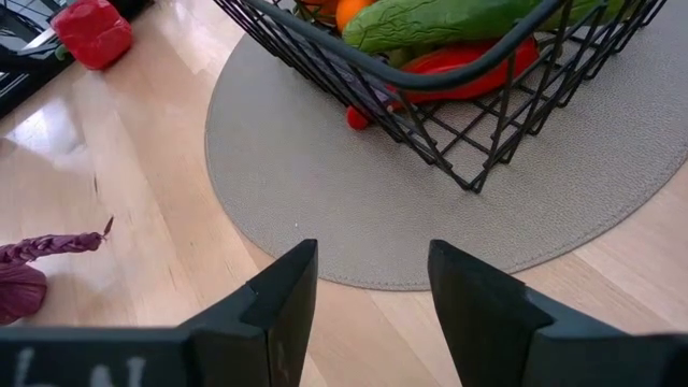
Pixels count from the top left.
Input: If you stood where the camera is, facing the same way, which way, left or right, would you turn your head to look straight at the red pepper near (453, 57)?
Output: right
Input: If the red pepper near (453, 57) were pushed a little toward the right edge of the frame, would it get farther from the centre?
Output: yes
